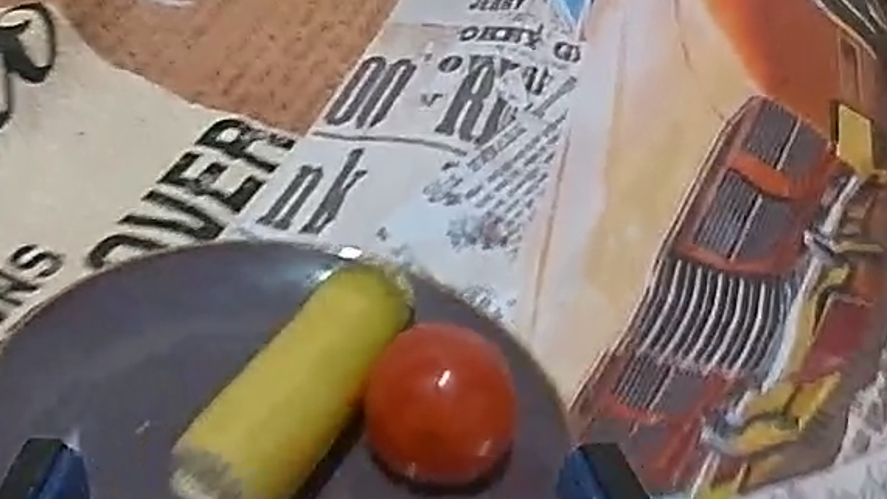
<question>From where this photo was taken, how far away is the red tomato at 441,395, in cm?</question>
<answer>Approximately 28.6 cm</answer>
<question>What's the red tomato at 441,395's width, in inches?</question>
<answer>Approximately 1.9 in</answer>
